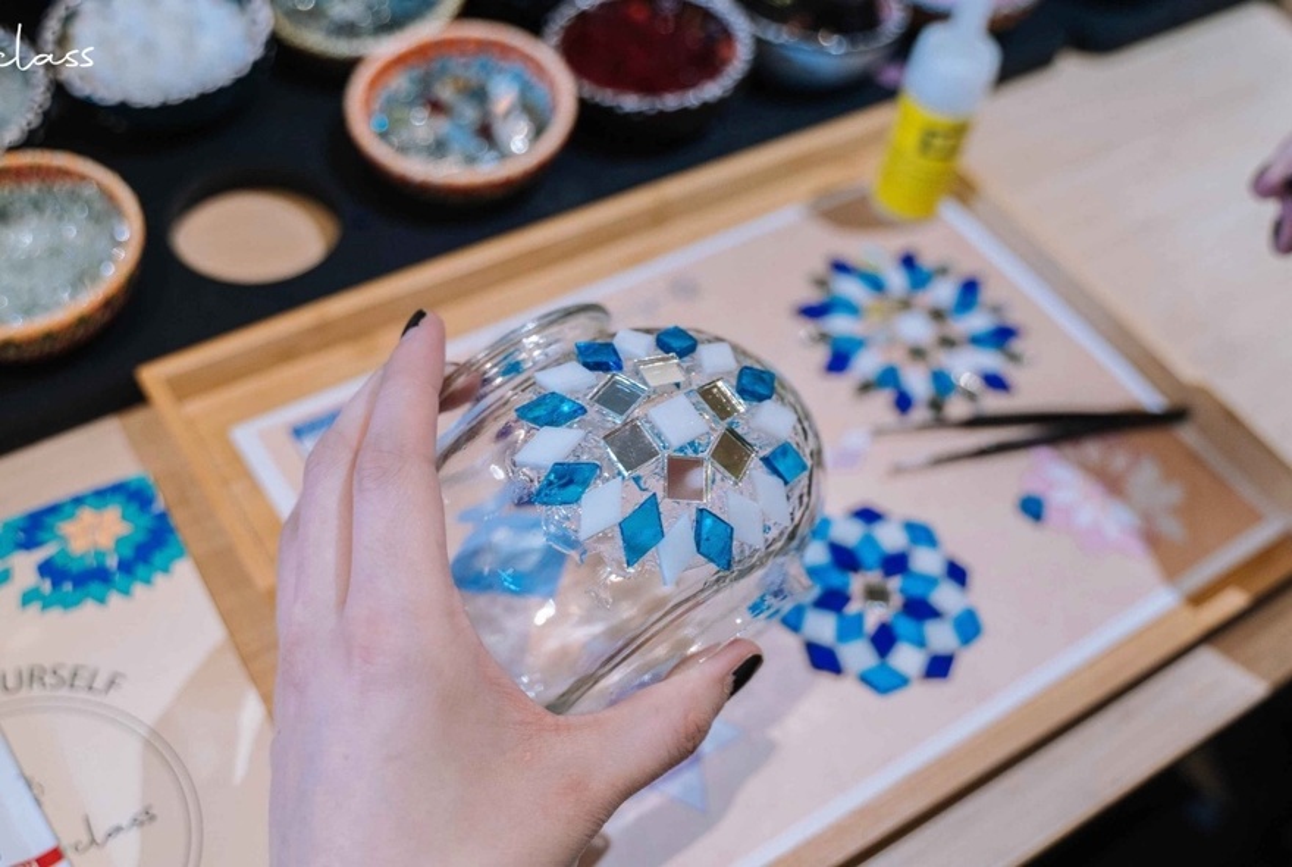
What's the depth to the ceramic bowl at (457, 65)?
74.7 cm

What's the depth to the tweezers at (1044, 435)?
68.4 cm

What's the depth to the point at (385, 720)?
47.3 cm

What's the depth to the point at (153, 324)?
66.8 cm

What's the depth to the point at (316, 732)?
47.9 cm

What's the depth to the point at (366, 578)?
48.8 cm

